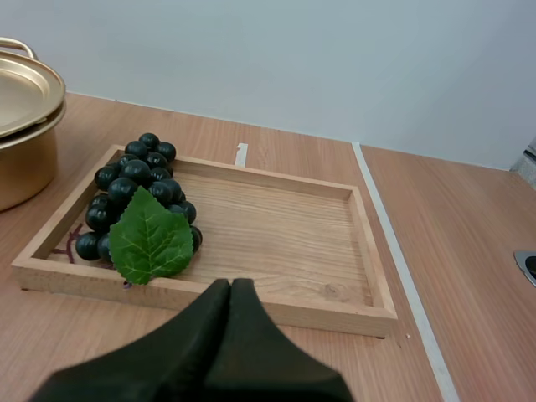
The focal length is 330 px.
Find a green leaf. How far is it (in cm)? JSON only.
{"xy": [152, 243], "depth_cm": 21.4}
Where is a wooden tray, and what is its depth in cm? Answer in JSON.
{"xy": [291, 234], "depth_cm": 30.0}
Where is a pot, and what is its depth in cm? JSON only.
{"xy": [32, 90], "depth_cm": 28.8}
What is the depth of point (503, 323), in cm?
27.5
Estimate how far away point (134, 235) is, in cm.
20.6
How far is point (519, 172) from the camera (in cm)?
51.0
